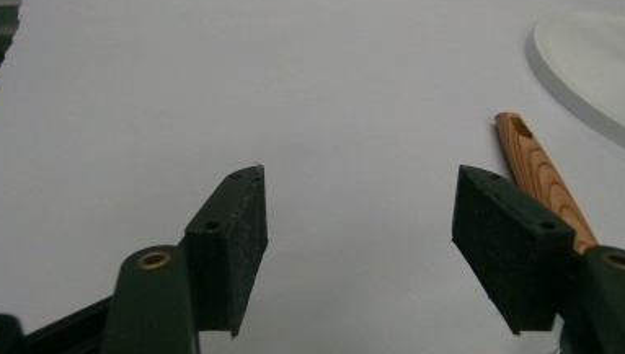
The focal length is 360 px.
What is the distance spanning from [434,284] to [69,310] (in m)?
0.14

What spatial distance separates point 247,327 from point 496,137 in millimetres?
181

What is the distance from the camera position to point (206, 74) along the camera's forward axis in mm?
227

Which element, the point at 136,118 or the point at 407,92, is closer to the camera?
the point at 136,118

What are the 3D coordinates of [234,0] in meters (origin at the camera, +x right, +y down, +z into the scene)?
(-0.065, -0.146, 0.292)

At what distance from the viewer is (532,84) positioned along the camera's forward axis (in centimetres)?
26.1

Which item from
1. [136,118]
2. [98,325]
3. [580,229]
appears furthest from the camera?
[136,118]

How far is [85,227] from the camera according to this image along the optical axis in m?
0.15

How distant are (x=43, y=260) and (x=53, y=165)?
5.1 centimetres

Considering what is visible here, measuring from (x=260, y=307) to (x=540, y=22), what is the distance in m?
0.34

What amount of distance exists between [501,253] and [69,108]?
0.22 meters

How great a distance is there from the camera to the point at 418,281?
15.3cm

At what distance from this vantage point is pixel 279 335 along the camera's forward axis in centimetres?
13.5

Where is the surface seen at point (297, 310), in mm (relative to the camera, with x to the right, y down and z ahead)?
(-6, 53, 141)

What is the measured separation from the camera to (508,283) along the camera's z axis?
0.256ft

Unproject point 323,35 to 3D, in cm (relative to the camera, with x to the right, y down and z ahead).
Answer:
(0.9, -11.0, 27.2)

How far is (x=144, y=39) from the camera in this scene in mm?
244

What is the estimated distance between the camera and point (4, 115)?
19.0 centimetres

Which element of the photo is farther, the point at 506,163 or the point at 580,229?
the point at 506,163

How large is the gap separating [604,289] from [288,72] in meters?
0.21

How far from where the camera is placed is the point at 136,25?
25.5 cm

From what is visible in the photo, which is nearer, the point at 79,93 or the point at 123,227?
the point at 123,227

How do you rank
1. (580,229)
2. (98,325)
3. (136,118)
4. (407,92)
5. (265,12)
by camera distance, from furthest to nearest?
(265,12)
(407,92)
(136,118)
(580,229)
(98,325)
